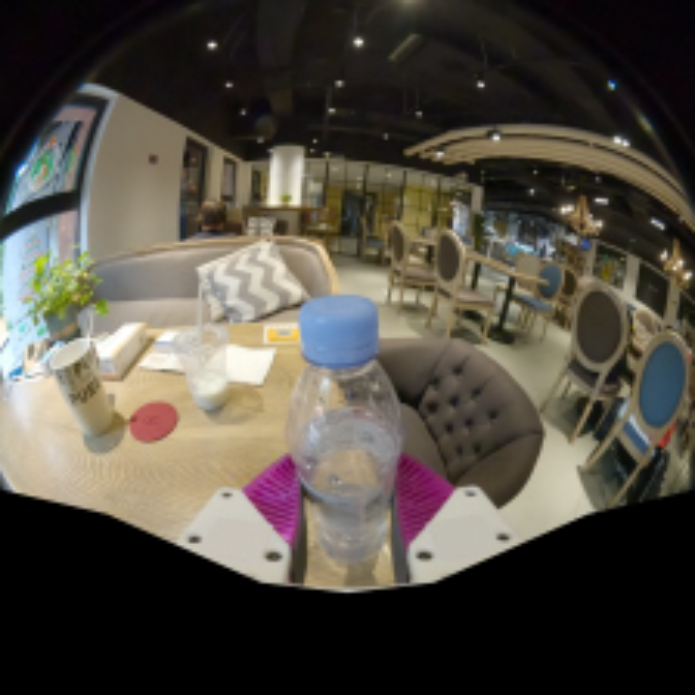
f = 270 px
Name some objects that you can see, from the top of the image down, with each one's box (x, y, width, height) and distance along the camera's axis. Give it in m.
1. green potted plant: [472, 214, 15, 37], 5.351 m
2. blue upholstered chair: [360, 217, 25, 47], 6.106 m
3. gray upholstered chair: [388, 223, 46, 87], 2.767 m
4. gray upholstered chair: [425, 230, 71, 111], 2.092 m
5. gray sofa: [93, 236, 245, 99], 1.299 m
6. chevron pillow: [205, 242, 105, 81], 1.206 m
7. blue upholstered chair: [512, 264, 53, 74], 2.408 m
8. clear plastic cup: [174, 323, 56, 87], 0.319 m
9. brown tufted armchair: [379, 338, 167, 168], 0.632 m
10. white paper sheet: [226, 344, 50, 41], 0.489 m
11. red round coaster: [130, 403, 47, 38], 0.322 m

